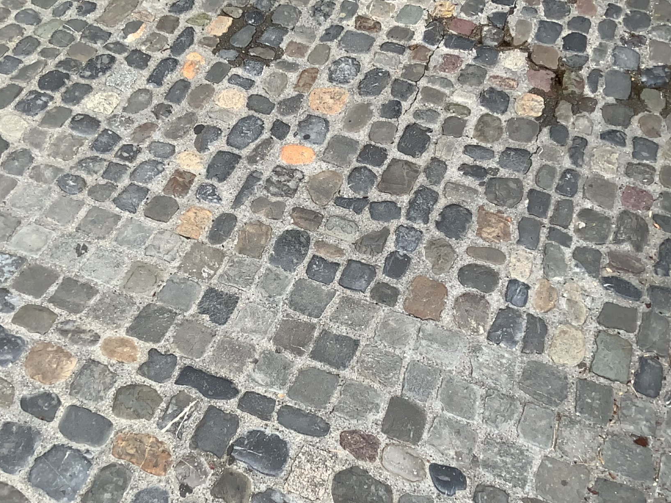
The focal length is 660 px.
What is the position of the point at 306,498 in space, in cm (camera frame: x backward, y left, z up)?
(-134, 6, -51)

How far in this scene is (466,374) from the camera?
5.03 ft

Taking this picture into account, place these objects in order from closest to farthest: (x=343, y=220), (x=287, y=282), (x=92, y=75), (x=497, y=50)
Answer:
(x=287, y=282) → (x=343, y=220) → (x=92, y=75) → (x=497, y=50)

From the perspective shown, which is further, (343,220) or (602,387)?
(343,220)

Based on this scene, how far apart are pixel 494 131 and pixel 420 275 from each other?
0.59 m

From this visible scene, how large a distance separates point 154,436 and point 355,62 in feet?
4.42

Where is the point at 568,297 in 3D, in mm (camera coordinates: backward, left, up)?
(-1667, -584, -116)

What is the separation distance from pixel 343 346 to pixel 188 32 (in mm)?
1282

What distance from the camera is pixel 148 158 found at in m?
1.88

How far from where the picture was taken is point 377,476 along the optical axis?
1.38 meters

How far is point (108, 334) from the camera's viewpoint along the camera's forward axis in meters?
1.55

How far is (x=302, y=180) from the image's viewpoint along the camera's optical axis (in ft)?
6.08

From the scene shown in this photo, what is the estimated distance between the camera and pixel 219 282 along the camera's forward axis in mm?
1658

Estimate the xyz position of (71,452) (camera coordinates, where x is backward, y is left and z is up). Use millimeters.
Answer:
(-1372, 565, -429)

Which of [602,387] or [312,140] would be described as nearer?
[602,387]

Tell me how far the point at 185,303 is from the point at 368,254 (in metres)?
0.48

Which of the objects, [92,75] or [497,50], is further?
[497,50]

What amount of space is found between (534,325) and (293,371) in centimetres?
60

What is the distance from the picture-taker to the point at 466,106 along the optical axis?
80.9 inches

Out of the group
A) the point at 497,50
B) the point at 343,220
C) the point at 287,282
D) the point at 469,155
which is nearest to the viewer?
the point at 287,282

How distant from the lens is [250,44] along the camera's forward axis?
219cm

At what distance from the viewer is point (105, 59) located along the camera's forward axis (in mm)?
2128

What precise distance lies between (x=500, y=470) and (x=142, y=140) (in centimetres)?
133
